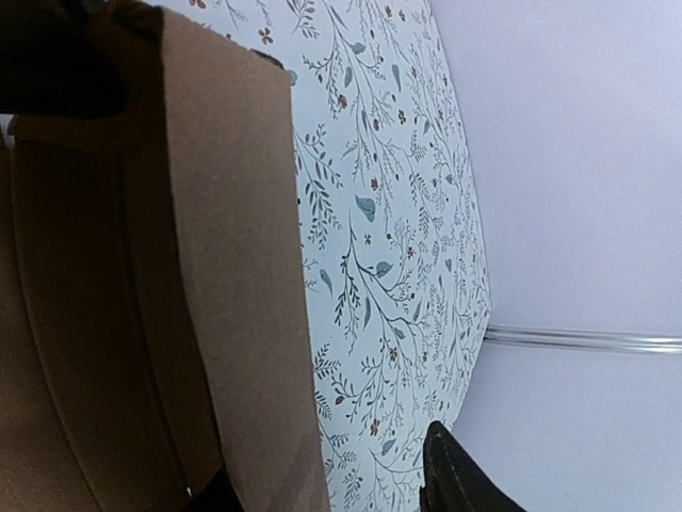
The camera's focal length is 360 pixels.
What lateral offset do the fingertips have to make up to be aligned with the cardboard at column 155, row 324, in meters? 0.084m to the left
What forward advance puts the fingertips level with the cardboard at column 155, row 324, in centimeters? 5.6cm
